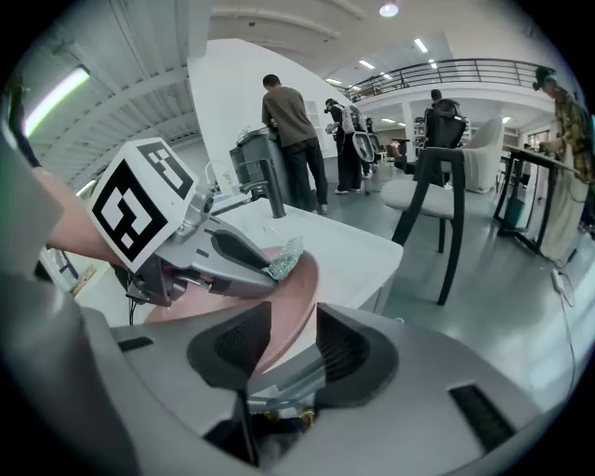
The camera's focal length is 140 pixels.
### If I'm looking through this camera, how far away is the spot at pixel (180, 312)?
15.6 centimeters

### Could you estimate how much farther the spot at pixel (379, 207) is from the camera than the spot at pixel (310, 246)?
124.9 centimeters

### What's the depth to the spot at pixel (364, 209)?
155.6 centimeters

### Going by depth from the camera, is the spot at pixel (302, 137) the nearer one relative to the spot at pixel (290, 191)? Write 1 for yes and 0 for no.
1

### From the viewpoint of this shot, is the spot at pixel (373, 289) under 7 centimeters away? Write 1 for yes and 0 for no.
0

